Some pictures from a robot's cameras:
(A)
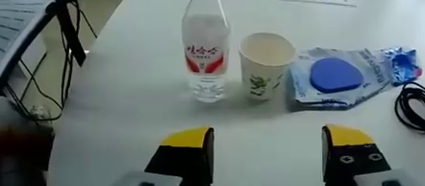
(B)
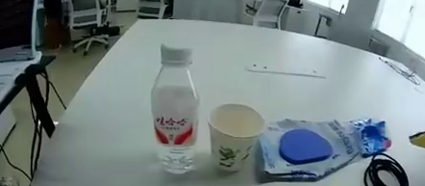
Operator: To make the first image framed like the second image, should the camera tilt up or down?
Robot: up
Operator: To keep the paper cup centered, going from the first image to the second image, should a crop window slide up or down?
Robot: down
